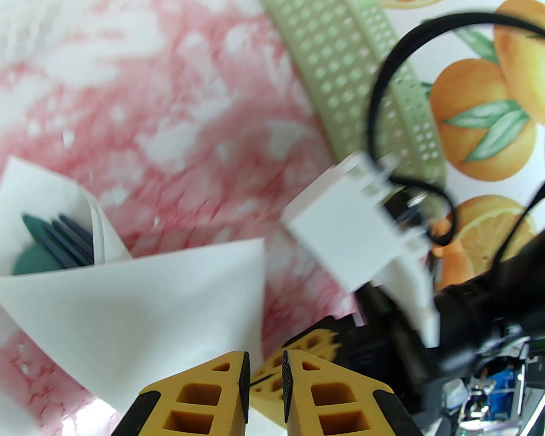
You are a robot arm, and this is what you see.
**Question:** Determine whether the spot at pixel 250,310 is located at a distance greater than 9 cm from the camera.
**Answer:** yes

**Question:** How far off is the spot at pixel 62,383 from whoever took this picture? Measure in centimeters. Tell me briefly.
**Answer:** Roughly 8 cm from the viewpoint.

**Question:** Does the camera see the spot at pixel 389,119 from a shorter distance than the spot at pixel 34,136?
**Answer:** no

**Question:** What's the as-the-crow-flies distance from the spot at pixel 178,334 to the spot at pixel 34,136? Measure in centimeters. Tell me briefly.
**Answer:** Best guess: 12 cm.

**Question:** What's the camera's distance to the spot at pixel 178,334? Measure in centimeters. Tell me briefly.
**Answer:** I'd say 13 cm.

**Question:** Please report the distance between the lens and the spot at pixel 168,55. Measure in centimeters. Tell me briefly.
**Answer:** 15 cm.

